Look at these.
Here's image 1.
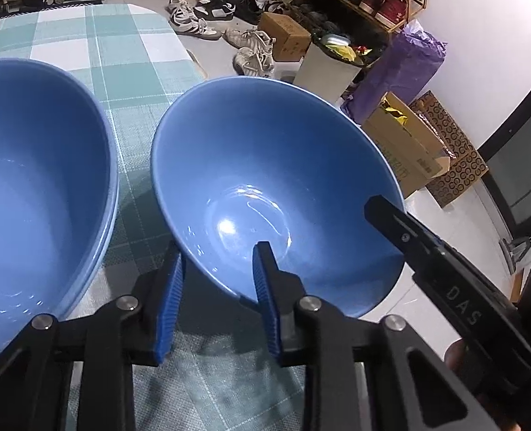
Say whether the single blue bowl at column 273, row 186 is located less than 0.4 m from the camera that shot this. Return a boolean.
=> True
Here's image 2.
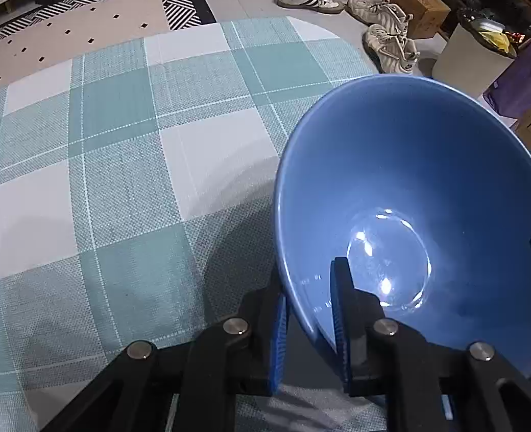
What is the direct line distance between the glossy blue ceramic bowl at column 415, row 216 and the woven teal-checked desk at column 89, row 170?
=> 0.241 m
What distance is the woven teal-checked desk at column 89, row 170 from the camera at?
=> 0.219 m
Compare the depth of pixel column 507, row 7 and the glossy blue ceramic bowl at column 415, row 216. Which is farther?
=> Pixel column 507, row 7
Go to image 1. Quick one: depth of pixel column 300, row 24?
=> 1.551 m
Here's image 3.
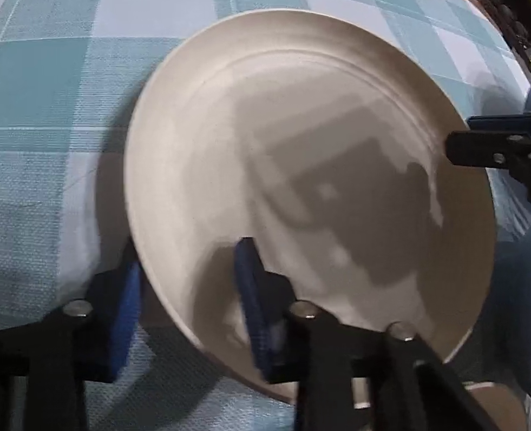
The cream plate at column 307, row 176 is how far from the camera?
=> 0.174 m
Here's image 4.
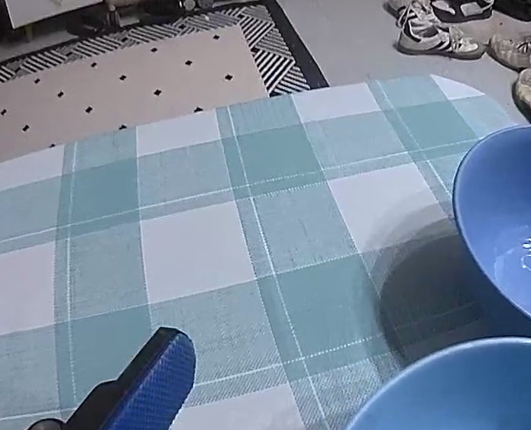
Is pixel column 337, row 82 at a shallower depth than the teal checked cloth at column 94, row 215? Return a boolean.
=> False
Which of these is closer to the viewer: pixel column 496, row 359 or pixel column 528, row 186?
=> Pixel column 496, row 359
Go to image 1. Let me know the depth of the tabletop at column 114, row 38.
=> 0.313 m
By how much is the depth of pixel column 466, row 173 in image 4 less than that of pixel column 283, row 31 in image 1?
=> 1.094 m
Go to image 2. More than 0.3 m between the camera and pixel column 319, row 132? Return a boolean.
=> False
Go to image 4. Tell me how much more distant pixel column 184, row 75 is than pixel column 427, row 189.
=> 1.125 m
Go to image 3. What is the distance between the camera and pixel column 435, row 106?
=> 0.203 m
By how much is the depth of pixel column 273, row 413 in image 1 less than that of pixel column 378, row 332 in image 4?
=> 0.142 m
